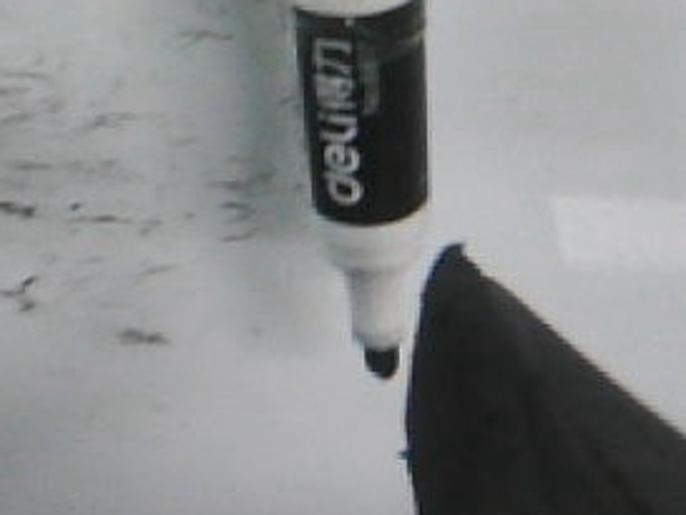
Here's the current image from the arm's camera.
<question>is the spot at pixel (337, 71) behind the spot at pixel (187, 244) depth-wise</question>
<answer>no</answer>
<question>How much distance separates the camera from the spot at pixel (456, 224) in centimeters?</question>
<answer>17.9</answer>
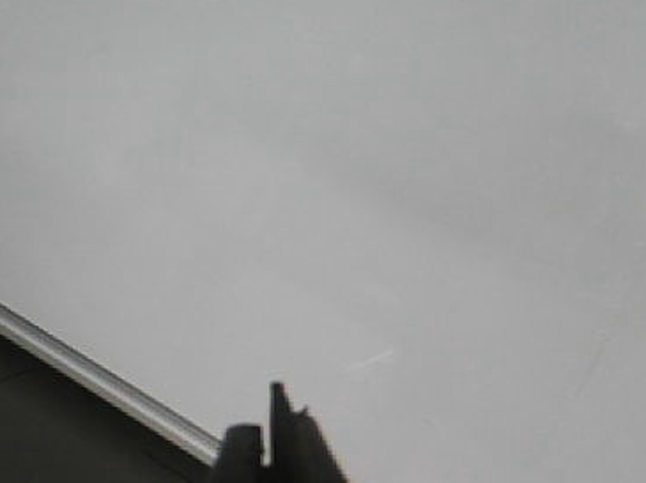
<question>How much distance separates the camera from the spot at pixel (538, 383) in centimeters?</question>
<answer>40.0</answer>
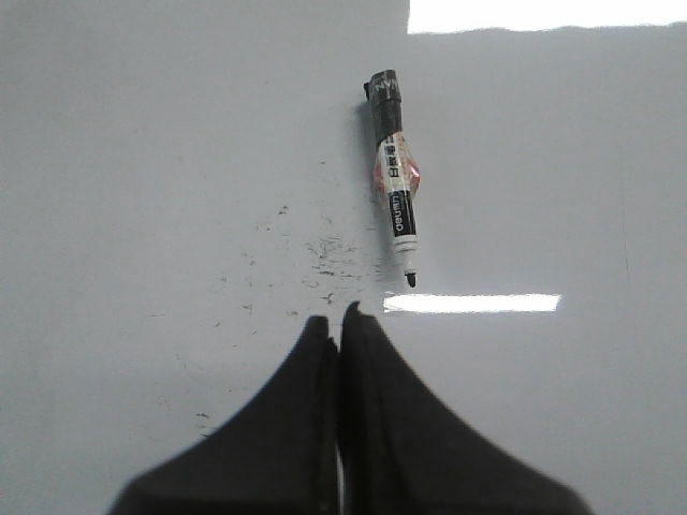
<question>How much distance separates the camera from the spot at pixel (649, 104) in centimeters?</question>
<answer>35.5</answer>
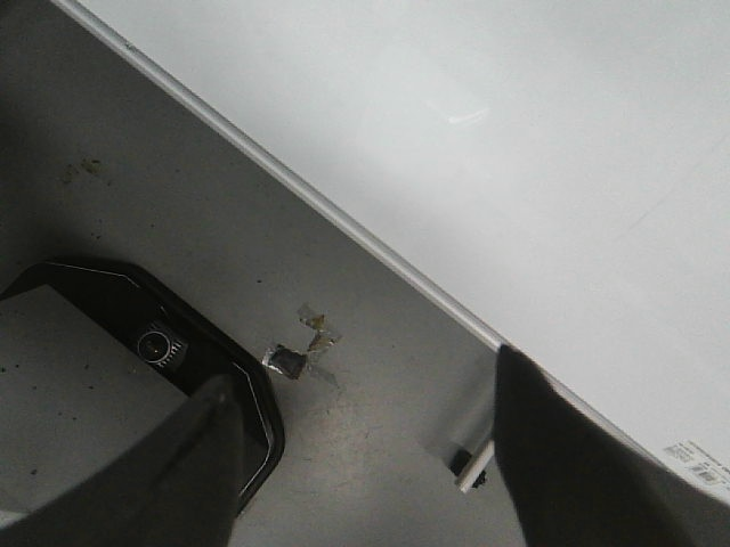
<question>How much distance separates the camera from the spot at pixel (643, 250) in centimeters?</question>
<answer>32.8</answer>
